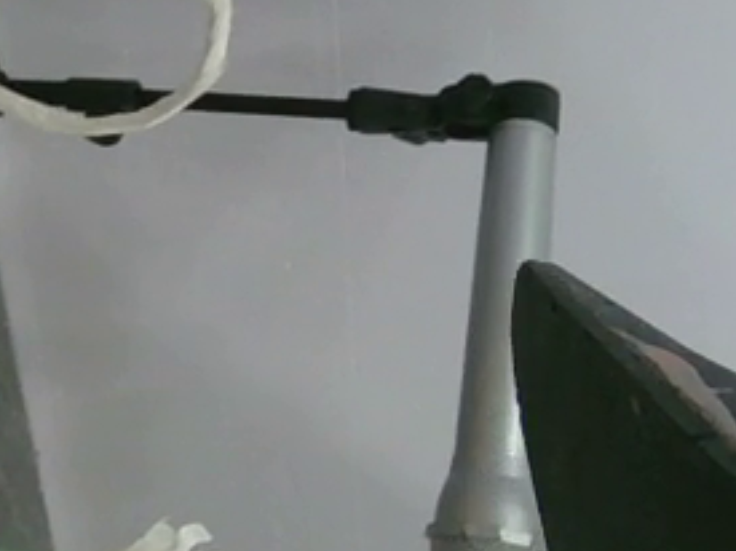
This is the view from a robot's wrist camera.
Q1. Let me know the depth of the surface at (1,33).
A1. roughly 69.9 cm

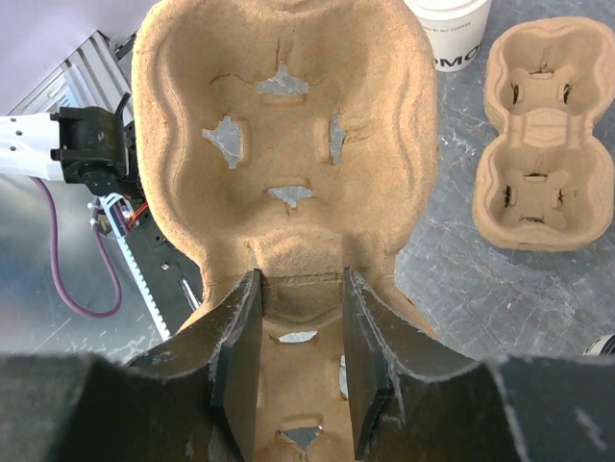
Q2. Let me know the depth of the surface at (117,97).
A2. roughly 65.3 cm

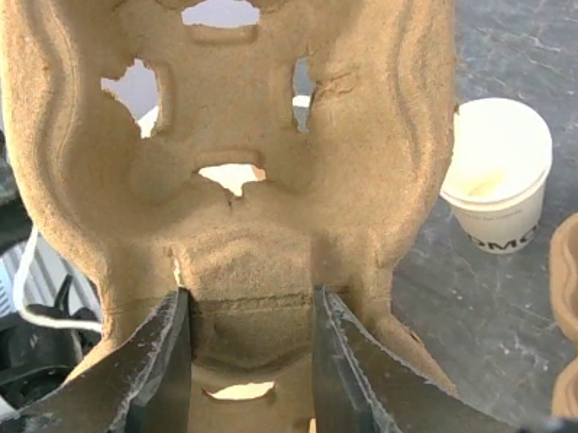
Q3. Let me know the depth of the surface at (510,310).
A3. roughly 53.5 cm

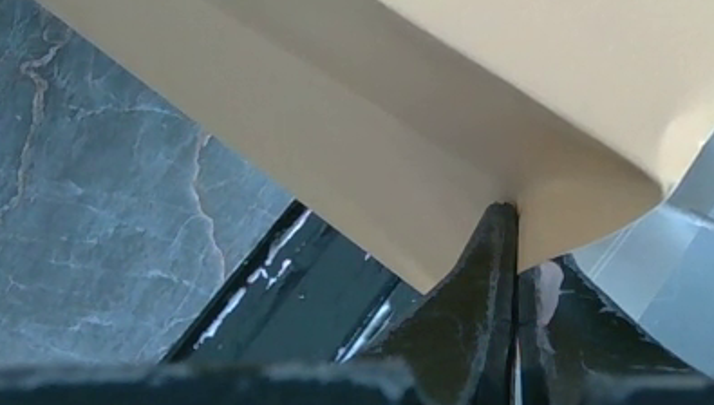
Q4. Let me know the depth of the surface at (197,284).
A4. roughly 34.8 cm

